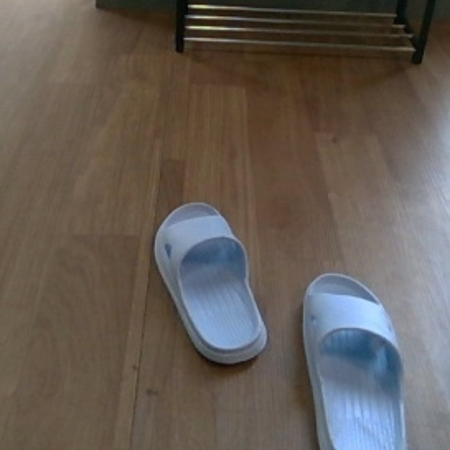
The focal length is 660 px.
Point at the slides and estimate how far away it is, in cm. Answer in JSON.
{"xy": [210, 284], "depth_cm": 76.1}
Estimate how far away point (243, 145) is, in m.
1.04
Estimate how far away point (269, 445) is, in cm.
62.5
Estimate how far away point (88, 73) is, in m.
1.24
